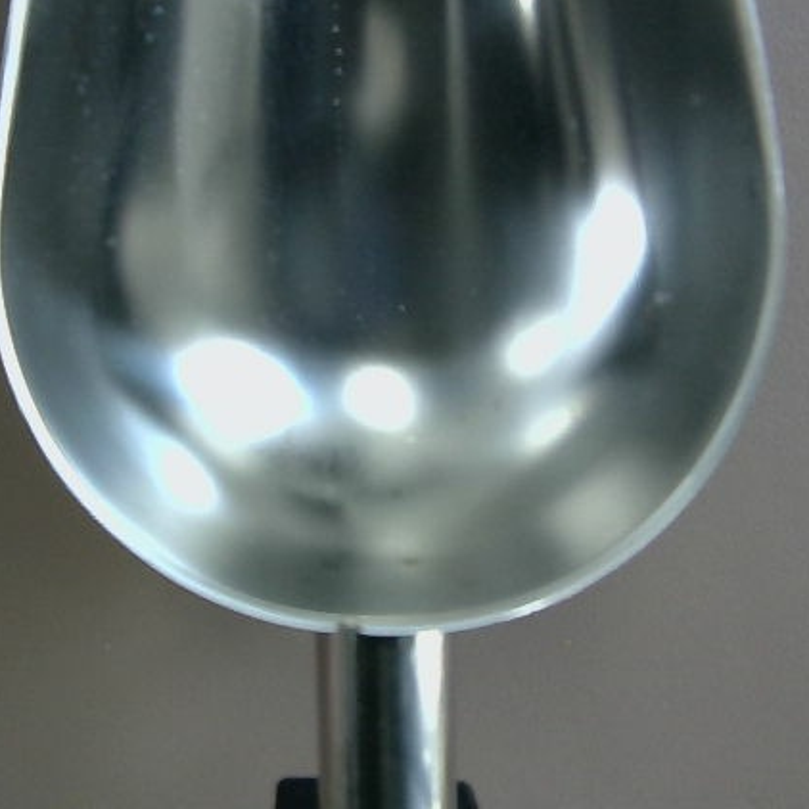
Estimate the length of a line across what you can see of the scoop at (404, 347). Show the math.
Physical span ~ 12.8 cm
Opposite edges: (0, 347), (763, 347)
Span in the image = 763 - 0 = 763 px
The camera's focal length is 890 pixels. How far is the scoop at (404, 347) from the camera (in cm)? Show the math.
Depth = focal length * physical span / span in the image = 890 * 12.8 / 763 = 14.9 cm
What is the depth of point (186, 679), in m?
0.18
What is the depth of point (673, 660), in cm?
17.7
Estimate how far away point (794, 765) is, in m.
0.18
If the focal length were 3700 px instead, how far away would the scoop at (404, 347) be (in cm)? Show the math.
Depth = focal length * physical span / span in the image = 3700 * 12.8 / 763 = 62.1 cm
